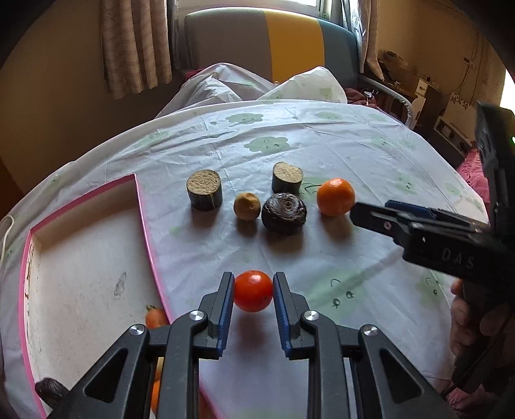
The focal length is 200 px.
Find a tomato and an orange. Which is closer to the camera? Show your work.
Tomato: pixel (253, 285), depth ≈ 11.4 cm
Orange: pixel (335, 195), depth ≈ 17.4 cm
Depths: 11.4 < 17.4
Closer to the camera: tomato
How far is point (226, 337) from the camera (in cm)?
7.7
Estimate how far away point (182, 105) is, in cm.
53.2
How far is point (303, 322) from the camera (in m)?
0.073
